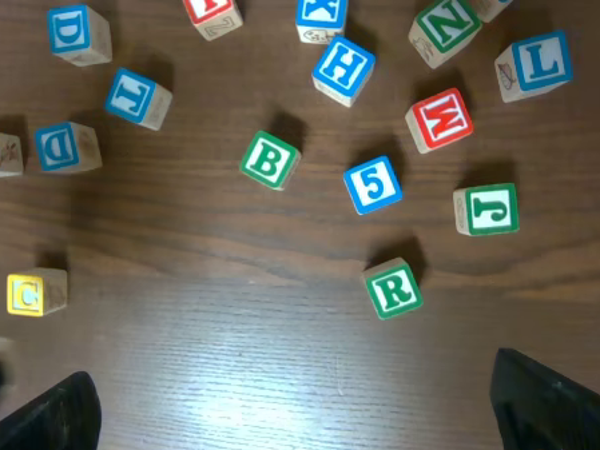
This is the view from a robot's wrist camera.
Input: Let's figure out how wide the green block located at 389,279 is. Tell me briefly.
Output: Just about 3.1 centimetres.
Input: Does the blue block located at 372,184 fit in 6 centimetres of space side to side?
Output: yes
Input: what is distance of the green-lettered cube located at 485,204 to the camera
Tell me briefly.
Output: Roughly 26.9 centimetres.
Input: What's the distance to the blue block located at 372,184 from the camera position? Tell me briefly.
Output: Approximately 27.7 centimetres.
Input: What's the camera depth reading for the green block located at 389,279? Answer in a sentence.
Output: It's about 28.1 centimetres away.
